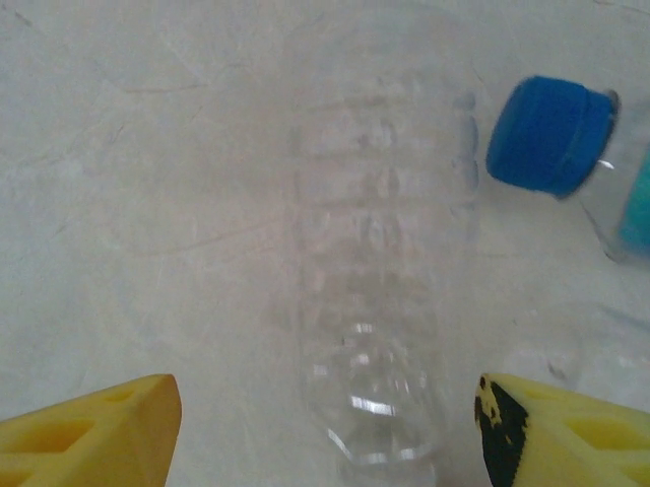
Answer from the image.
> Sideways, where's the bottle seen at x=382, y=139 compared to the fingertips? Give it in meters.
0.02 m right or so.
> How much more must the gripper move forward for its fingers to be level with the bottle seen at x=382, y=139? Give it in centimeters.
Looks like 8 cm.
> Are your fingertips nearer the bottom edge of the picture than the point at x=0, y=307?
Yes.
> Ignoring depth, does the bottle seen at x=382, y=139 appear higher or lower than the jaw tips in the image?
In the image, the bottle seen at x=382, y=139 appears higher than the jaw tips.
